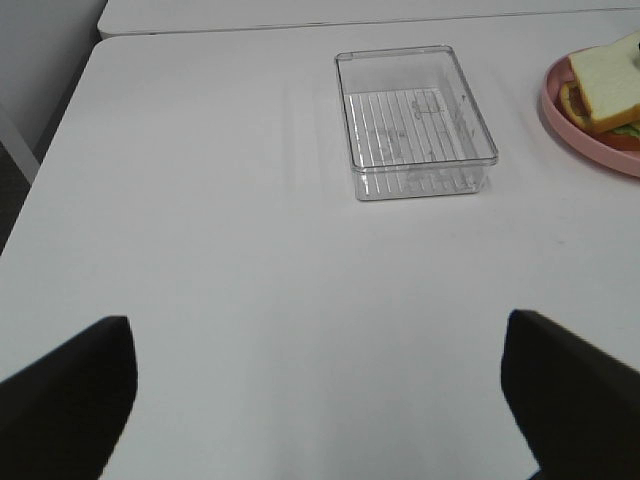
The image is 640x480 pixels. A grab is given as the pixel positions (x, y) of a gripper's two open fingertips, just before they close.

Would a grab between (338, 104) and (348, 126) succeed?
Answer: No

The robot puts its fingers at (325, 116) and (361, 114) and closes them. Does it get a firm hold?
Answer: Yes

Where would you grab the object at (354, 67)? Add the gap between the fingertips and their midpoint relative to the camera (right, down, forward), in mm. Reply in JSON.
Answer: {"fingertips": [[438, 116], [487, 113]], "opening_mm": 52, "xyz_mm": [154, -110, 527]}

